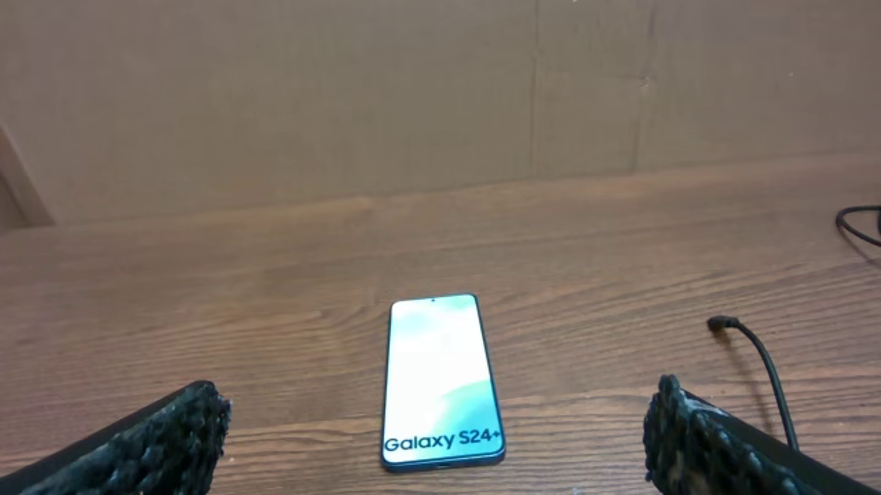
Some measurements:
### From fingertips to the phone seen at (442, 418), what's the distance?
approximately 20.0 centimetres

